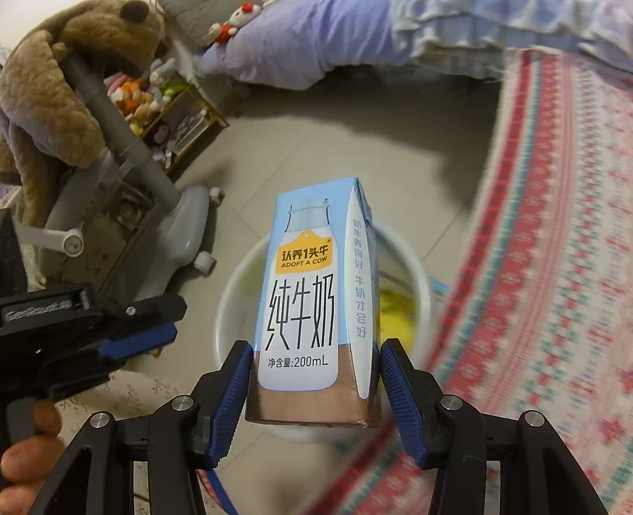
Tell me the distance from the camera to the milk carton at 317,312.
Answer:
Around 10.1 centimetres
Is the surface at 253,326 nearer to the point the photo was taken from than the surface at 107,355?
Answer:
No
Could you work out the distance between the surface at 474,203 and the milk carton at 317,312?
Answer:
Around 53.0 centimetres
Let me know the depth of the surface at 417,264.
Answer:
Around 16.6 centimetres
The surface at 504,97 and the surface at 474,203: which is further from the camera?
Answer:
The surface at 474,203
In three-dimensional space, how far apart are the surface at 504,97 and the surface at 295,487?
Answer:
Around 65.2 centimetres
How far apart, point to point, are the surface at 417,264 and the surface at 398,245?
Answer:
Around 2.3 centimetres
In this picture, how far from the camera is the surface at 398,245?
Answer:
Around 18.3 centimetres
